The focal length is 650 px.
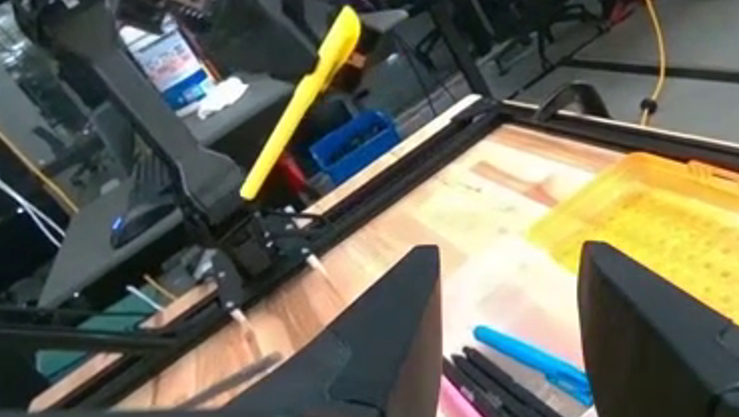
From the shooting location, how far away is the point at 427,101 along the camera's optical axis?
370.1cm

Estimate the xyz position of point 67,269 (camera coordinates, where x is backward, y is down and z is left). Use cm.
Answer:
(-116.6, 10.0, 50.4)

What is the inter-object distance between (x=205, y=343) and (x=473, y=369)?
0.41 meters

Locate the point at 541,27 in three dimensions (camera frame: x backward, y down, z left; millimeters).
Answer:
(-3646, -1064, -1014)

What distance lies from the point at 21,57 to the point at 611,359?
372.4cm

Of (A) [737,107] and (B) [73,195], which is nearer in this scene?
(A) [737,107]

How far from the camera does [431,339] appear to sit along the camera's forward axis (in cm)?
8.4

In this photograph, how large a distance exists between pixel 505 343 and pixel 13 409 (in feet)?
9.06

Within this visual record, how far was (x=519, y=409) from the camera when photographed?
0.42 metres

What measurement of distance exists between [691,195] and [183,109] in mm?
1079

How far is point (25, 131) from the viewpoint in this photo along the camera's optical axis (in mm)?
3369

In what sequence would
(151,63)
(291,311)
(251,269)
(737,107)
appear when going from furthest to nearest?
(737,107) > (151,63) > (251,269) > (291,311)

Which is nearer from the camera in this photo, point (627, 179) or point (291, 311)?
point (627, 179)

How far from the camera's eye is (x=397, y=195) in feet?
2.73

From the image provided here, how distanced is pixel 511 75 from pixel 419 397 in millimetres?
3758

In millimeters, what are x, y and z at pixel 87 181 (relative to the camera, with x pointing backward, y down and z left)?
(-3488, -148, 1428)

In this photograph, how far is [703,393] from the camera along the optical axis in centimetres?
5.9

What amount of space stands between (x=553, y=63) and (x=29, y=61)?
269.2 cm

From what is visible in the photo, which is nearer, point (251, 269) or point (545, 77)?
point (251, 269)

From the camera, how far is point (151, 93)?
73.1cm

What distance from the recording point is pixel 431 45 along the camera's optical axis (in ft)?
11.91

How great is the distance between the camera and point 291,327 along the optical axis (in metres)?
0.71

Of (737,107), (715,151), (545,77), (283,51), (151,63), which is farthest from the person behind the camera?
(545,77)
